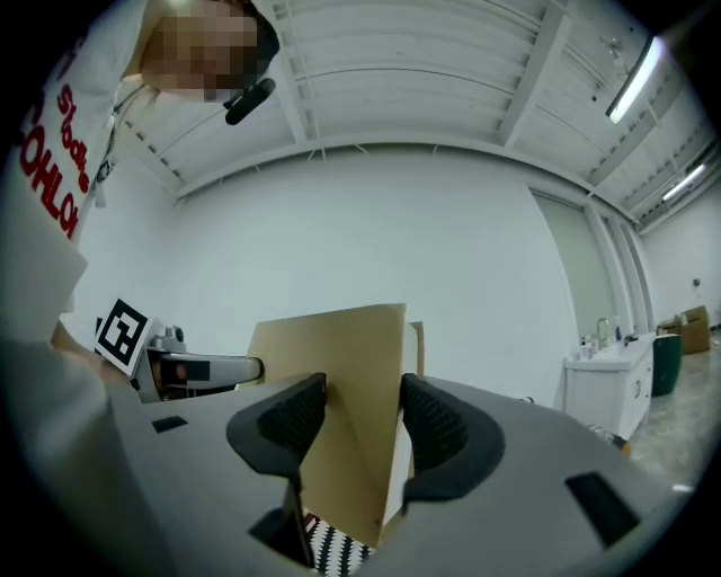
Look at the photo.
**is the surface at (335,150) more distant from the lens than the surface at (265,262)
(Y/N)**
Y

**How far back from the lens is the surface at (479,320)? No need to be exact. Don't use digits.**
Eighty-eight centimetres

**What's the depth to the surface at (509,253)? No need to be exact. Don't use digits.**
Ninety-eight centimetres

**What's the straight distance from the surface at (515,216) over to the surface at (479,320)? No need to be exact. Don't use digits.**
Ninety-eight centimetres

